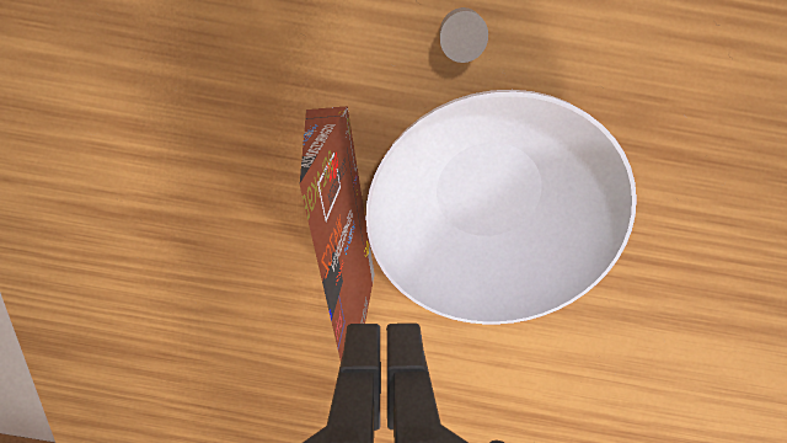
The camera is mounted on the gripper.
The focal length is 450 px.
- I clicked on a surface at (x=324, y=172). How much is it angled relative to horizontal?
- 90°
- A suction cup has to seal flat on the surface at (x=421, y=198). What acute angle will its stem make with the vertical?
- 28°
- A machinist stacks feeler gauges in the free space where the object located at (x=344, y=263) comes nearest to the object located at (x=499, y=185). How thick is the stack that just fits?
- 0.4 in
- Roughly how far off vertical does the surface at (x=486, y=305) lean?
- 22°
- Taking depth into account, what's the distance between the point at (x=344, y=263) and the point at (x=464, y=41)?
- 5.1 in
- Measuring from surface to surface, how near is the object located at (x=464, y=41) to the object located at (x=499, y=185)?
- 0.7 in
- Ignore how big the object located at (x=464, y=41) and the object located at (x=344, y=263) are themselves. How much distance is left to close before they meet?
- 2.6 in
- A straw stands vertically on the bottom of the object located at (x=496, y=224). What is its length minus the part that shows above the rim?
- 1.7 in
